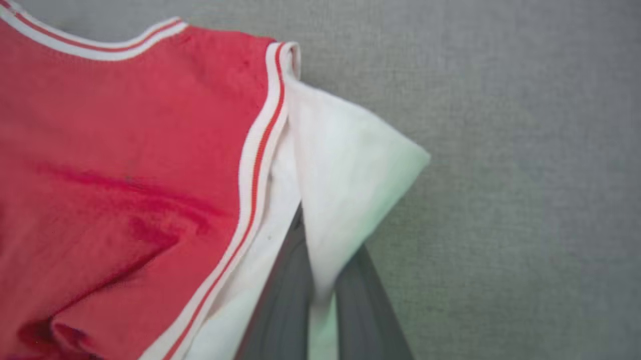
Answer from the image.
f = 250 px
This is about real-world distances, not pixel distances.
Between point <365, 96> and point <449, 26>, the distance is 77 mm.
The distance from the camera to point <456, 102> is 145 mm.
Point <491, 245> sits 129 mm from the camera.
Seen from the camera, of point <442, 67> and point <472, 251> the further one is point <442, 67>.
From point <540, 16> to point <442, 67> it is 84 mm.
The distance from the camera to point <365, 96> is 149 mm.
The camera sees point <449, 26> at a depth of 157 mm.
